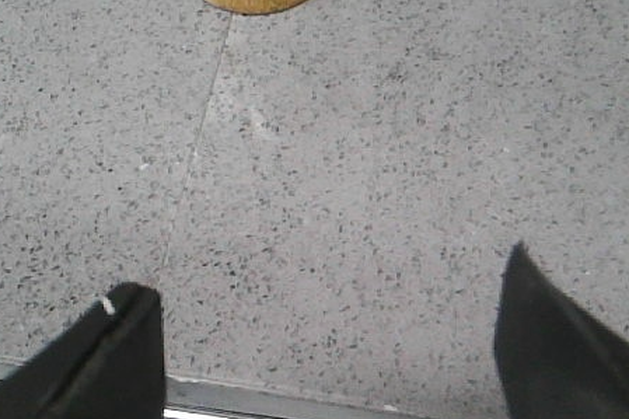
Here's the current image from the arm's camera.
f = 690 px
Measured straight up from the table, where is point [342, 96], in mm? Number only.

0

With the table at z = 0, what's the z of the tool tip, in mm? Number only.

146

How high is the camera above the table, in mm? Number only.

262

